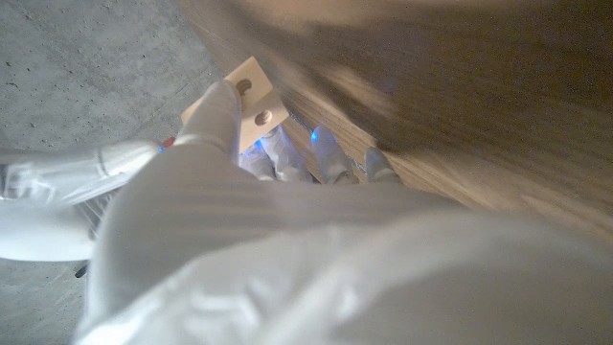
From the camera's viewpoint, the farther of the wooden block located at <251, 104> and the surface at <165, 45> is the surface at <165, 45>.
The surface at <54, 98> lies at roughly 20.8 inches from the camera.
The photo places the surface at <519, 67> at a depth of 3.1 inches.
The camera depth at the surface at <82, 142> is 23.8 inches.
